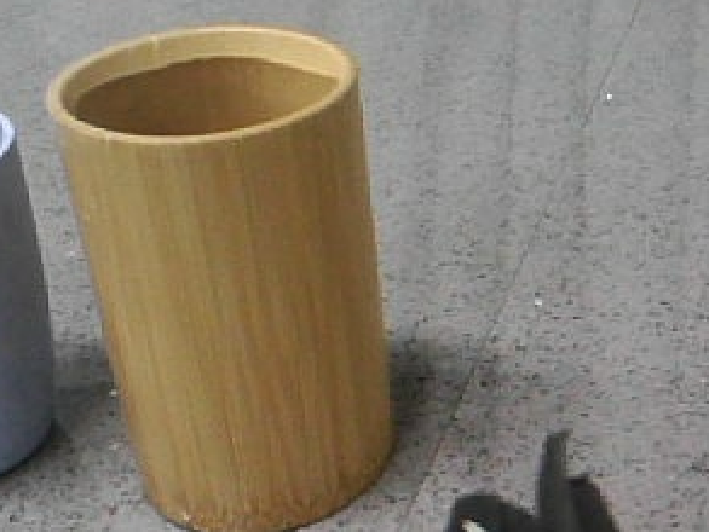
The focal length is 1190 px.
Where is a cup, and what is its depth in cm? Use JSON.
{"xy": [211, 139], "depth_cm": 29.2}
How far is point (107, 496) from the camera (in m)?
0.371
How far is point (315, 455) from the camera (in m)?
0.345
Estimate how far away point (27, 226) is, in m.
0.370
